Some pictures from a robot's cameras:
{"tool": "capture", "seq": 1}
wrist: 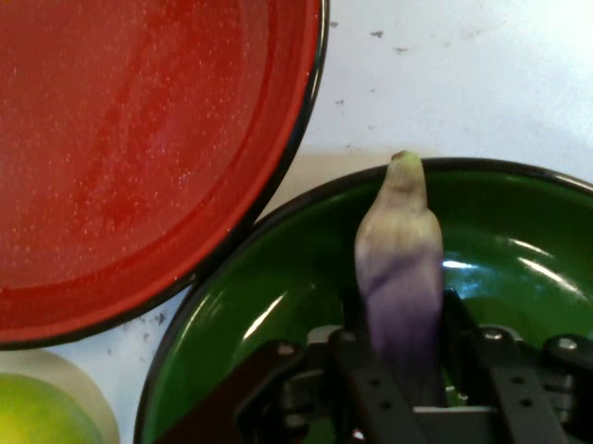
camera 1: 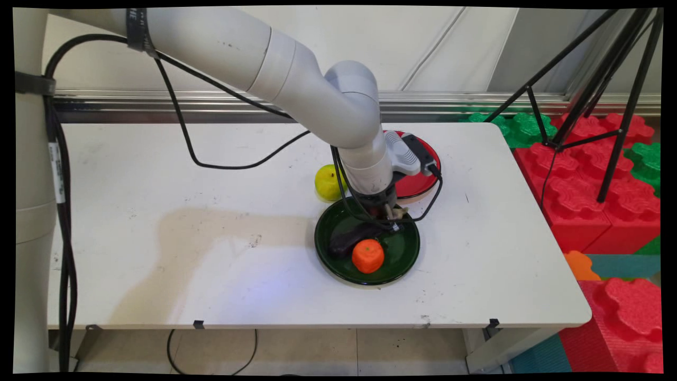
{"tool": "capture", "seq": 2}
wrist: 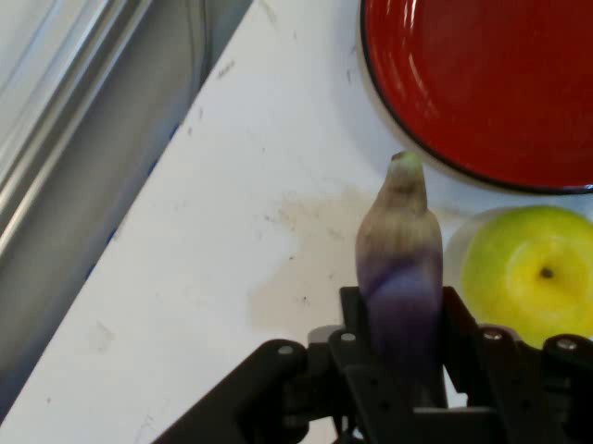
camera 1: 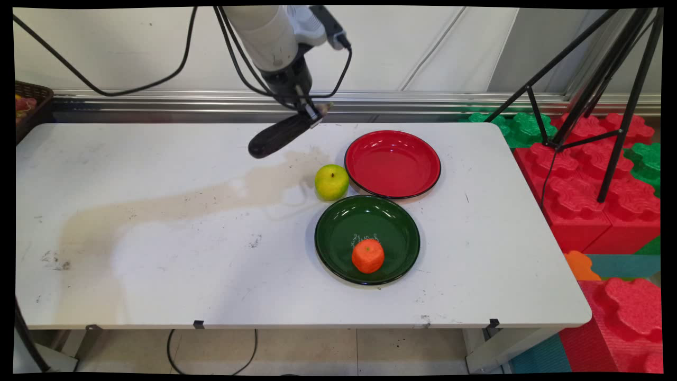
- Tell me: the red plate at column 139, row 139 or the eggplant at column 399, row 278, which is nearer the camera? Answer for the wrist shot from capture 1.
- The eggplant is the nearer one.
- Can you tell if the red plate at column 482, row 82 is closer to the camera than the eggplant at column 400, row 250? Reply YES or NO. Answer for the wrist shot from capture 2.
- NO
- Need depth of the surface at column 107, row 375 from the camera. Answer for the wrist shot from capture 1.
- I'd say 9.2 in.
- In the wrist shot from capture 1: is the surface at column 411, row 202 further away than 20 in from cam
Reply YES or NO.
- NO
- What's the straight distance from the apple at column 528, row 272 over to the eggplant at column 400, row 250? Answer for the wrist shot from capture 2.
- I'd say 7.1 in.
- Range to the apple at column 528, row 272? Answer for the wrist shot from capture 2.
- 12.2 in from the camera.
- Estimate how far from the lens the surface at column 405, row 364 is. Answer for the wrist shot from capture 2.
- Approximately 6.2 in.
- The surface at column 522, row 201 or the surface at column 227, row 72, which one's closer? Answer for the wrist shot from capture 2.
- That's the surface at column 522, row 201.
